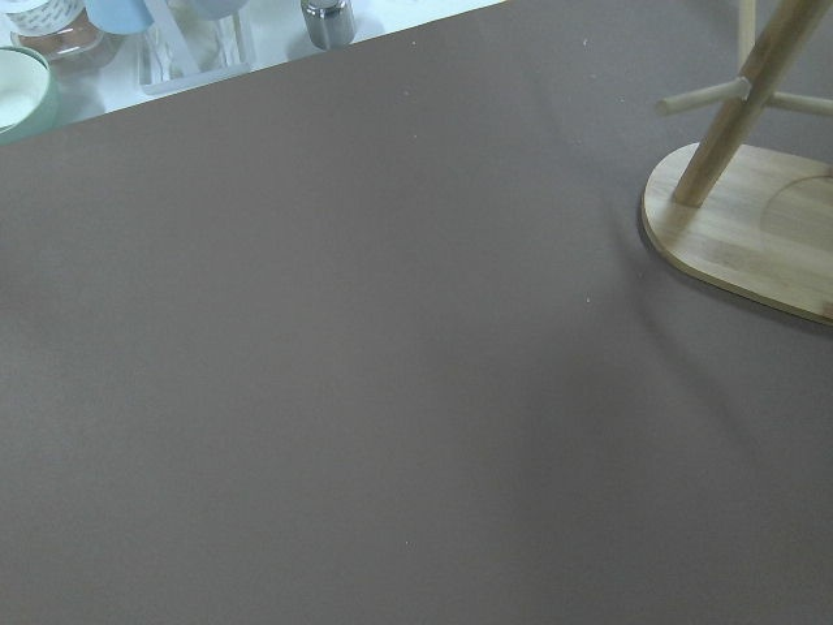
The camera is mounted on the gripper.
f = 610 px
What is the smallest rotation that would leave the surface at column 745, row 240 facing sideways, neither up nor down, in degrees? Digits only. 88
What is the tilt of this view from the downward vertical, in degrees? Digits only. 24
